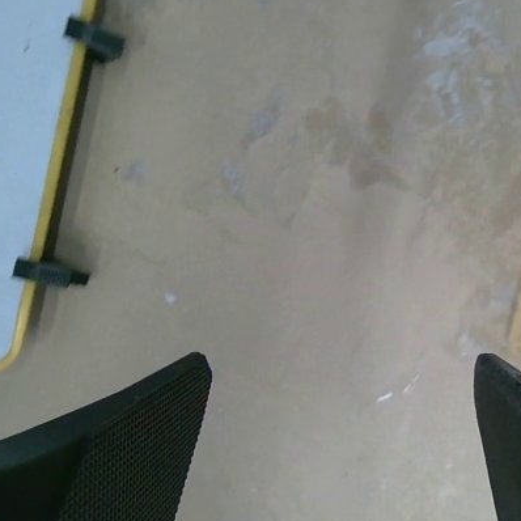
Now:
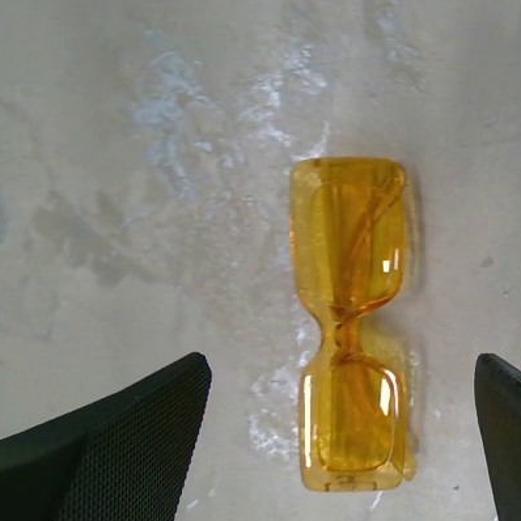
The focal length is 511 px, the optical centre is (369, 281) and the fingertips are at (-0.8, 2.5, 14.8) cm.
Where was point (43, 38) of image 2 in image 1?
out of view
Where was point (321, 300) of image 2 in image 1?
out of view
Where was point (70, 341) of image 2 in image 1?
[308, 229]
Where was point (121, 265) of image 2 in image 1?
[376, 170]
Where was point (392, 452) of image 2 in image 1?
out of view
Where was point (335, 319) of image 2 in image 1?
out of view
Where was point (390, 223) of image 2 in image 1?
out of view
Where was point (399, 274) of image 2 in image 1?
out of view
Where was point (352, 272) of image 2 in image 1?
out of view
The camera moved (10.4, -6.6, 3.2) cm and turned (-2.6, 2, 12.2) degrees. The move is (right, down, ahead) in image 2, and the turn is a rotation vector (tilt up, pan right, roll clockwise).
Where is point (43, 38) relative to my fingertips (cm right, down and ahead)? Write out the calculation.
In image 1: out of view, so can't triangulate
Depth ≈ 24.5 cm
Right of the camera ≈ -15.9 cm
Down from the camera ≈ -11.8 cm
Offset = (right, down, depth) - fingertips = (-15.9, -11.8, 24.5) - (-0.8, 2.5, 14.8) = (-15.1, -14.3, 9.7) cm
Between the fingers? no
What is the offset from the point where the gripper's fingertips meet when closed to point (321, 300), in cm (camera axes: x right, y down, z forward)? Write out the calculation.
In image 1: out of view, so can't triangulate
Depth ≈ 20.8 cm
Right of the camera = (x - centre x) × depth / focal length = (321 - 369) × 20.8 / 511 = -2.0 cm
Down from the camera = (y - centre y) × depth / focal length = (300 - 281) × 20.8 / 511 = 0.8 cm
Offset = (right, down, depth) - fingertips = (-2.0, 0.8, 20.8) - (-0.8, 2.5, 14.8) = (-1.2, -1.7, 6.0) cm
Between the fingers? no
